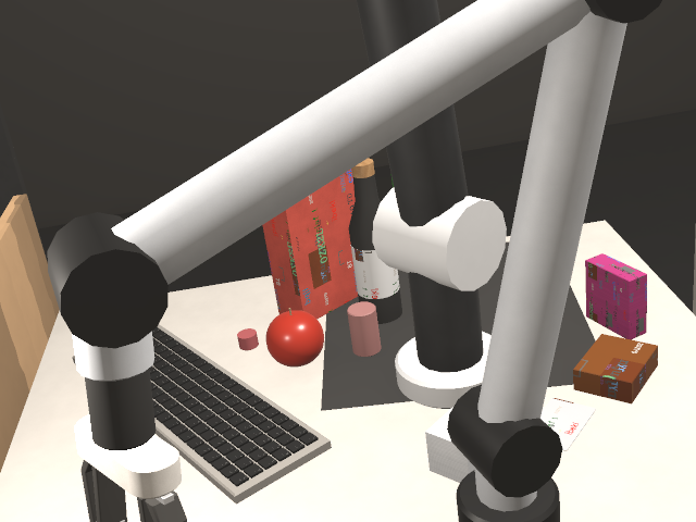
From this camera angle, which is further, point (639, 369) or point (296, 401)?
point (296, 401)

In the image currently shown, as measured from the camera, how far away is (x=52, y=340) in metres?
1.391

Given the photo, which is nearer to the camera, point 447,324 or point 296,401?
point 447,324

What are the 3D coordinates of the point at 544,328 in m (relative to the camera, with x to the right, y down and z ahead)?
(0.172, 0.060, 0.817)

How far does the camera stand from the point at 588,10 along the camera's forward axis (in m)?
0.724

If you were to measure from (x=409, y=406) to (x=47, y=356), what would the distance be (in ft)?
1.837

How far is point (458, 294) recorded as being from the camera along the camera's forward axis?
3.512 ft

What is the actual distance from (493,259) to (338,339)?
0.304 meters

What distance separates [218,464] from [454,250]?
0.354 m

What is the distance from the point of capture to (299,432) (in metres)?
1.075

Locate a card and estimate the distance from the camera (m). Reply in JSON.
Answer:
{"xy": [566, 419], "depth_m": 1.059}

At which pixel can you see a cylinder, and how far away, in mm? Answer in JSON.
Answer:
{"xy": [363, 328], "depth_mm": 1216}

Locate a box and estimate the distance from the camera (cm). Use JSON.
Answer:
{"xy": [616, 368], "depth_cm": 108.6}

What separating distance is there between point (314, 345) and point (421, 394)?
0.560ft

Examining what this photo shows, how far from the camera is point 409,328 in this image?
4.222 ft

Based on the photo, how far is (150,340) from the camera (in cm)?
70.8

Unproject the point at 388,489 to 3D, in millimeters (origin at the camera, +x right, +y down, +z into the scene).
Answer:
(43, 243, 990)

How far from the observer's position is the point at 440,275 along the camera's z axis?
1.029m

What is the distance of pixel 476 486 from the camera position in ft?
2.981

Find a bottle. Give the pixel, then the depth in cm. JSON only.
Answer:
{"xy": [367, 264], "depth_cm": 127.1}

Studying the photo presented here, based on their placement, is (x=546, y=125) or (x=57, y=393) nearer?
(x=546, y=125)
